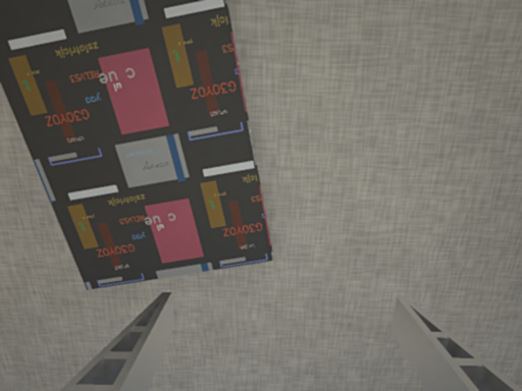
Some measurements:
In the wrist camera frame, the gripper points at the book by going up.
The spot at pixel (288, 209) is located 131 mm from the end effector's fingertips.
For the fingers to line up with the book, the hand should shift 102 mm left.
